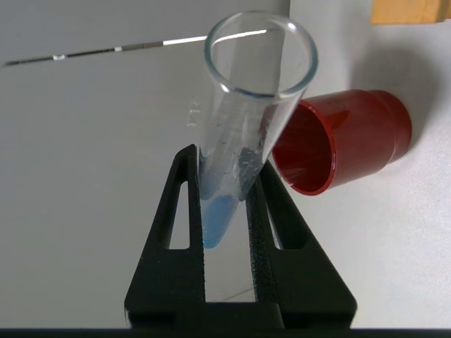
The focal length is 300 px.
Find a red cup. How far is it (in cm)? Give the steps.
Pixel: (346, 136)
Edges: (325, 94), (357, 178)
Size in pixels = √((357 − 325)² + (178 − 94)²) = 90 px
Real size ≈ 7.2 cm
Depth = focal length × real size ÷ size in pixels = 300 × 7.2 ÷ 90 = 24.0 cm
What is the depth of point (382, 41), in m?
0.259
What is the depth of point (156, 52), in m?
0.326
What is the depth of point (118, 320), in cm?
45.2
